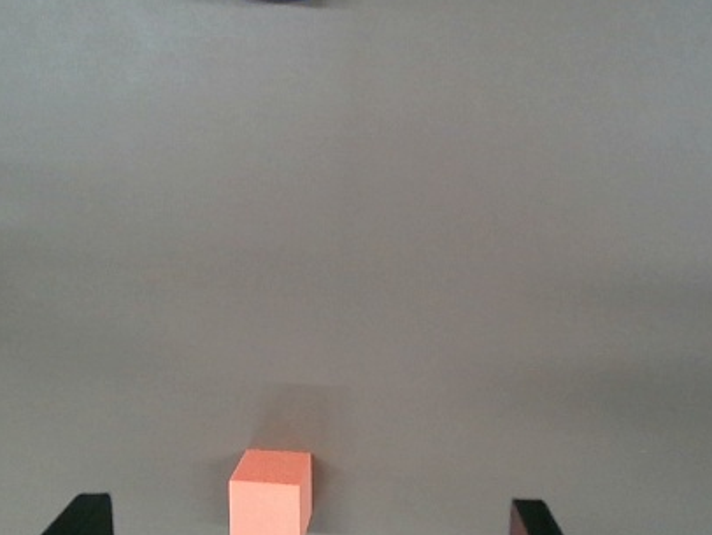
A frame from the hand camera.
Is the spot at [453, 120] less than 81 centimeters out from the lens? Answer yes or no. yes
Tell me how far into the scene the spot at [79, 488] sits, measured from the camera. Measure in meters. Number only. 0.650
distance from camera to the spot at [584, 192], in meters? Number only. 0.547
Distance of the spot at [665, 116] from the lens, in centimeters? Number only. 52.9
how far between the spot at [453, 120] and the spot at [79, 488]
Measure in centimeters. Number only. 48.8
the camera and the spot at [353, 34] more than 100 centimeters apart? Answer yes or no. no
